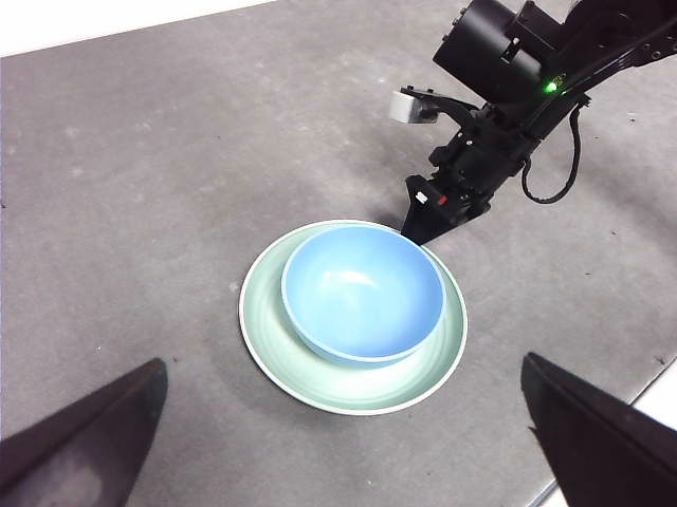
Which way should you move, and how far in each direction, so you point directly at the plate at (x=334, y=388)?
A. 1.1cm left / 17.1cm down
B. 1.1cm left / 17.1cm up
A.
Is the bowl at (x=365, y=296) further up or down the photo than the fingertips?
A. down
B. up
B.
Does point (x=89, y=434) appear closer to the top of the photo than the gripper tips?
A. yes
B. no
B.
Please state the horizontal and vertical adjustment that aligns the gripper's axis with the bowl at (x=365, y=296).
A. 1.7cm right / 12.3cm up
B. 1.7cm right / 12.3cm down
B.
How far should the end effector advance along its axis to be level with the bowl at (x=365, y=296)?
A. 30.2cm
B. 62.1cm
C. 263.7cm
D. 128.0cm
A.
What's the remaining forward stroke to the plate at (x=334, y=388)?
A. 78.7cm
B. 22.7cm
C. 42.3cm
B.
